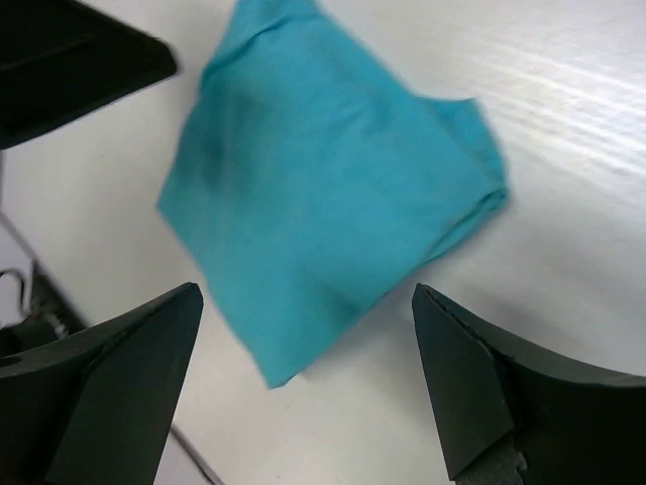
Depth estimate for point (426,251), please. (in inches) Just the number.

8.6

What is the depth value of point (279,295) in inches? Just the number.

10.4

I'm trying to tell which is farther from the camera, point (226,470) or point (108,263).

point (108,263)

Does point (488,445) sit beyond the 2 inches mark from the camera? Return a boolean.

True

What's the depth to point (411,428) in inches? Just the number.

10.5

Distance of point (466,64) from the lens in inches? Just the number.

8.5

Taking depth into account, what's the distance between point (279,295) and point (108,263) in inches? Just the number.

11.4

